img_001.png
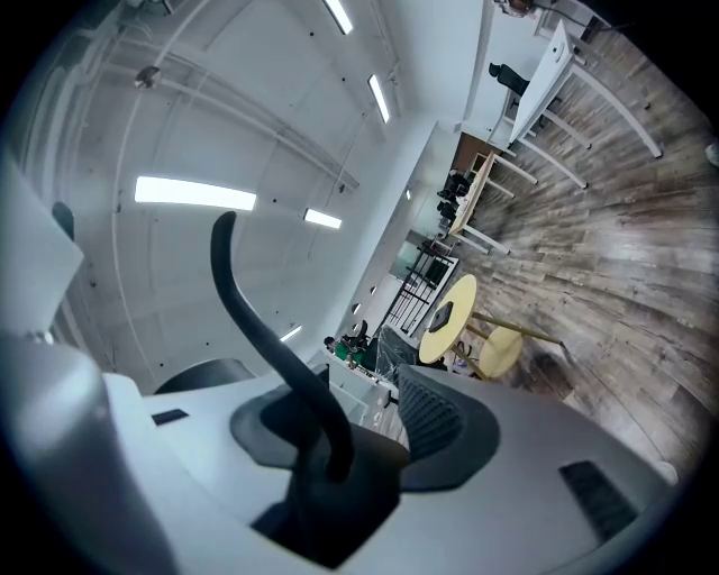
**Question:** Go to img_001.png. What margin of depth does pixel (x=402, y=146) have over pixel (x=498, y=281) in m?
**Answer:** 2.03 meters

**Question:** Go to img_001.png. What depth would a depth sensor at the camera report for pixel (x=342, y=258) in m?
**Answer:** 5.05 meters

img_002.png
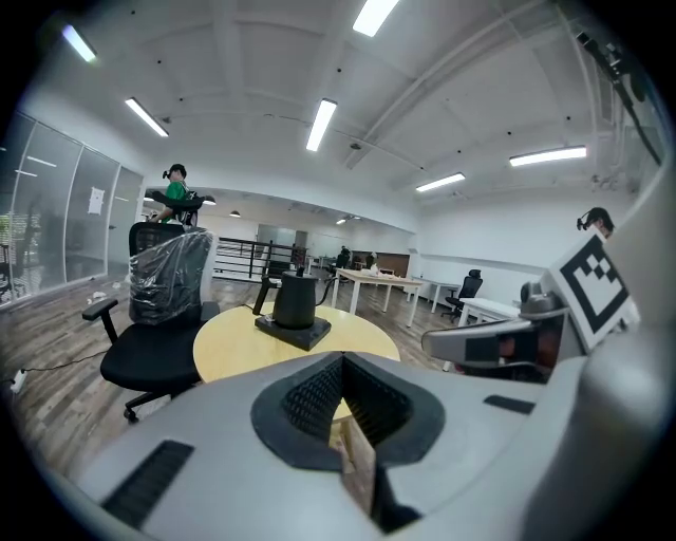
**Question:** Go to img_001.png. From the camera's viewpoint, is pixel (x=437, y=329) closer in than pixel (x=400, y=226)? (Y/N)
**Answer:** Y

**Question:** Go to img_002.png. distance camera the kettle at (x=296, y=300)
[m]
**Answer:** 0.44 meters

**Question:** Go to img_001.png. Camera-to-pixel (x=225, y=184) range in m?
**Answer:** 1.79 meters

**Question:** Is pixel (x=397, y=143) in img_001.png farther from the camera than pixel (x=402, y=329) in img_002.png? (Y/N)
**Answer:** Y

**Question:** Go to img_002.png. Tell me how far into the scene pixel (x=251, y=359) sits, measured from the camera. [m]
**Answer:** 0.31 meters

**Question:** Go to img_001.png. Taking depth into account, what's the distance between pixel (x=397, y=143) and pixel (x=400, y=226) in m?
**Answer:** 2.97 meters

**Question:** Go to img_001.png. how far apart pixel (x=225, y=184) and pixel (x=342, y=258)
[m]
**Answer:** 3.57 meters

